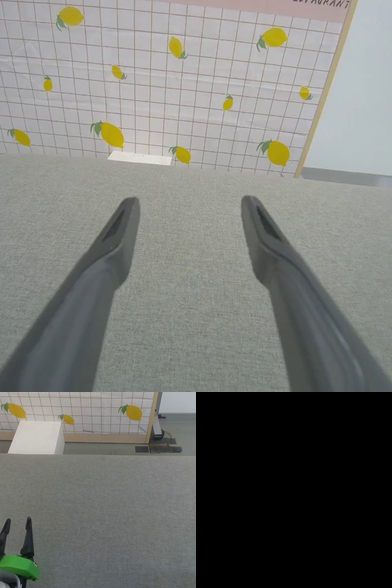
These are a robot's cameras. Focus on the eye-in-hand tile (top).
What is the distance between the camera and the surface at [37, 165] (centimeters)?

Roughly 39.1 cm

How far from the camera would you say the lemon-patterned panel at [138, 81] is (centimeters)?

Roughly 80.1 cm

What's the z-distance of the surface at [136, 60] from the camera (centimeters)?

Roughly 76.8 cm

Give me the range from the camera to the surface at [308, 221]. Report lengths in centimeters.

Roughly 33.2 cm

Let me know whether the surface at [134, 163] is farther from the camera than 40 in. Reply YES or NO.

NO

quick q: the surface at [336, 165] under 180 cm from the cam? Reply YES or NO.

YES

